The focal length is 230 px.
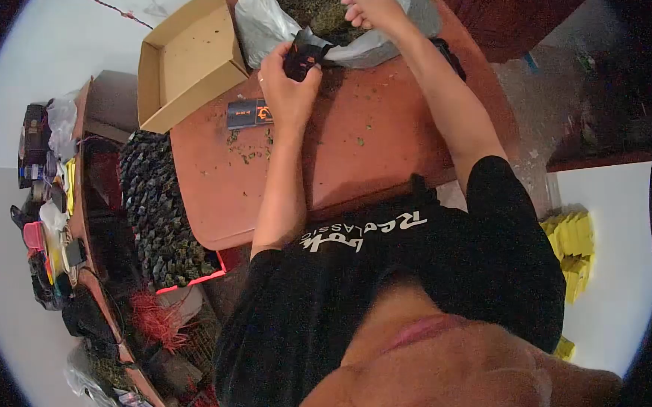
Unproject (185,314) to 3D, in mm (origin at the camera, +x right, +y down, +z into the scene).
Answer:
(-683, 550, 876)

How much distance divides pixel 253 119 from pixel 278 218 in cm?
20.4

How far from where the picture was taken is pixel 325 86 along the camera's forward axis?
38.7 cm

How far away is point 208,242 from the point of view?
469 millimetres

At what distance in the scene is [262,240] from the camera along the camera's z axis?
36.3 centimetres

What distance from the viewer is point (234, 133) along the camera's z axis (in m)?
0.416

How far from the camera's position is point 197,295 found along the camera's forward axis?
101.1 centimetres

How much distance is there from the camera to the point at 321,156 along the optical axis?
15.73 inches

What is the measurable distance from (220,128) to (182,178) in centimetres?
15.7

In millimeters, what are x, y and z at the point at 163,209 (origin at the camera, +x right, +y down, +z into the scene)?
(-466, 18, 537)

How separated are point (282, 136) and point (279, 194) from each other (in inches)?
3.49

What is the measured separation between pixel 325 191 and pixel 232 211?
0.641 feet

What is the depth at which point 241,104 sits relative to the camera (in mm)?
411

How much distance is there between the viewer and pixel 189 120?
17.08 inches

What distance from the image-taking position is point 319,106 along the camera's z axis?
0.394 metres

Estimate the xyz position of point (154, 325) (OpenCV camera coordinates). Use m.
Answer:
(-0.763, 0.554, 0.705)

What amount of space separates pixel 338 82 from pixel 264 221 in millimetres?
285
